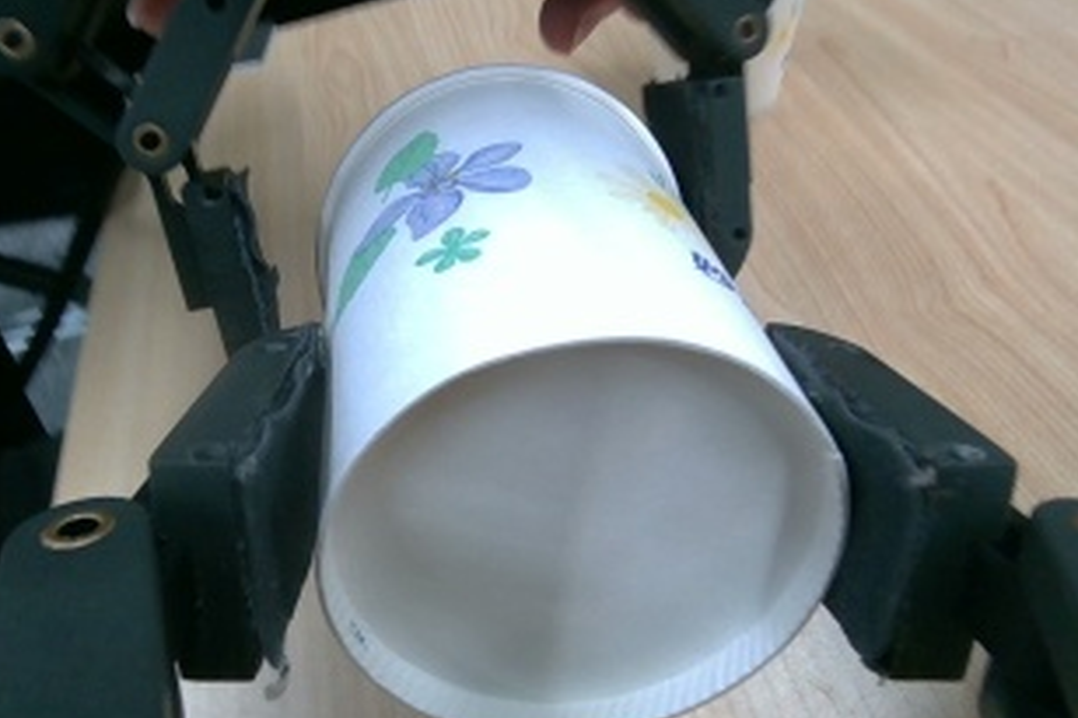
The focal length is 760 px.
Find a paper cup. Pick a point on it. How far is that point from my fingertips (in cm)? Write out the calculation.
Where the fingertips would meet: pixel (541, 383), depth ~ 11.2 cm
Paper cup: pixel (582, 537), depth ~ 7.7 cm
Ahead = object depth - fingertip depth = 7.7 - 11.2 = -3.5 cm
Right of the fingertips ~ 0.1 cm
Down from the fingertips ~ 1.4 cm
Total distance = sqrt(ahead**2 + right**2 + down**2) = sqrt((-3.5)**2 + 0.1**2 + 1.4**2) = 3.8 cm
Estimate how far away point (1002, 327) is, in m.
0.24
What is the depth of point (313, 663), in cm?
20.4
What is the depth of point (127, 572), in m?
0.06
